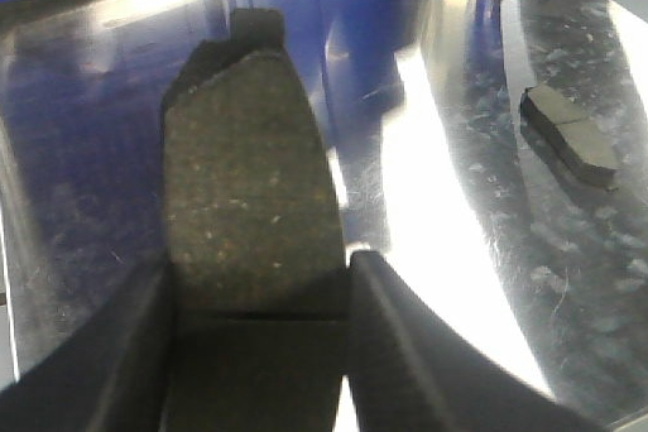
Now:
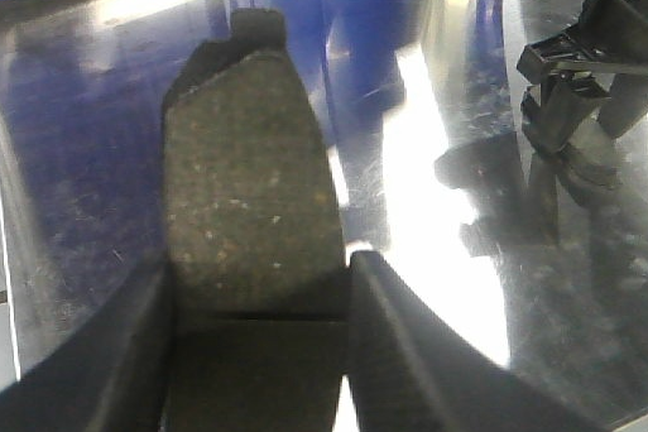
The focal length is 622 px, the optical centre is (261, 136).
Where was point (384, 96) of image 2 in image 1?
[383, 98]
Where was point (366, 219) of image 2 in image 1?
[365, 220]
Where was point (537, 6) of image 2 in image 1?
[535, 8]
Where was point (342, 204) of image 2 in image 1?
[342, 204]
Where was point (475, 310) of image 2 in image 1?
[473, 311]
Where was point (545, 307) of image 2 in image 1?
[543, 308]
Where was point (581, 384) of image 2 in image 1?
[579, 385]
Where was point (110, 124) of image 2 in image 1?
[109, 126]
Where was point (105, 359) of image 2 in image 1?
on the gripper
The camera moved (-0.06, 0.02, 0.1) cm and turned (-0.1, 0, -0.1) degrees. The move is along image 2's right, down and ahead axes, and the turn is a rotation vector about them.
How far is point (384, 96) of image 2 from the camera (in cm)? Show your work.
Match in image 1: (383, 98)
Lens distortion: small
With the camera's turn undone = (383, 98) rotated by (0.1, 0, 0.1) degrees = (383, 97)
Parallax in x = 383 - 384 = -1 px, too small to triangulate
Estimated depth ≈ 51.4 cm
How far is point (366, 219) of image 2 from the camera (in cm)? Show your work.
Match in image 1: (365, 220)
Lens distortion: small
With the camera's turn undone = (365, 220) rotated by (0.1, 0, 0.1) degrees = (365, 219)
Parallax in x = 365 - 366 = -1 px, too small to triangulate
Estimated depth ≈ 41.3 cm
